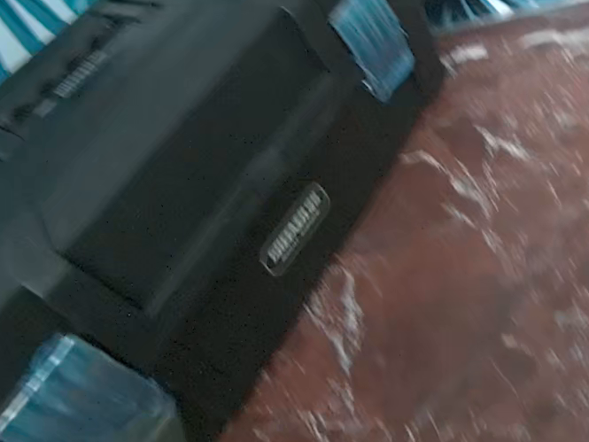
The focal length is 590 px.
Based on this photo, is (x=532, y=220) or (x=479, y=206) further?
(x=479, y=206)

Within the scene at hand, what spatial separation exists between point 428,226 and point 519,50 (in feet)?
0.579

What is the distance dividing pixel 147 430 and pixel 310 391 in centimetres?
32.1

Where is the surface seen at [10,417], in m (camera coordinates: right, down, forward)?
(-0.117, 0.075, 0.328)

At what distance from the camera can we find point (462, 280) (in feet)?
1.286

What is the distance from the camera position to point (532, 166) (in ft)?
1.340

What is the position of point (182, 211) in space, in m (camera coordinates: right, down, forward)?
(-0.057, -0.008, 0.362)

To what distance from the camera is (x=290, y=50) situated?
378mm

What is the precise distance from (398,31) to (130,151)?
0.638ft

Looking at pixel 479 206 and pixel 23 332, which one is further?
pixel 479 206

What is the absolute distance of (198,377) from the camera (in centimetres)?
40.0

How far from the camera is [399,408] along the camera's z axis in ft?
1.224

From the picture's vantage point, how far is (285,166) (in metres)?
0.397

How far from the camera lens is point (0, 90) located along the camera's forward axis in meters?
0.446

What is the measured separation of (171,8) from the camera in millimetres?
404

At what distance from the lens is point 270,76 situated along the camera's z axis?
1.228 ft

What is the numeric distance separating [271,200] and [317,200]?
4.3cm

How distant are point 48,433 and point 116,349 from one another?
0.040 meters

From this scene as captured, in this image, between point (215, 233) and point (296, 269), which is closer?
point (215, 233)

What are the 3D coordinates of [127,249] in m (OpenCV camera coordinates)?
(-0.079, 0.010, 0.348)

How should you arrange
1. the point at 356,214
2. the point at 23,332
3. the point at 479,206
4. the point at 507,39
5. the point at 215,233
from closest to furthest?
the point at 23,332, the point at 215,233, the point at 479,206, the point at 356,214, the point at 507,39

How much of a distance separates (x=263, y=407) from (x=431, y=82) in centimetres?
25.6

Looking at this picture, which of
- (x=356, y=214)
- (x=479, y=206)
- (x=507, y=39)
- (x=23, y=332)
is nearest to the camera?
(x=23, y=332)
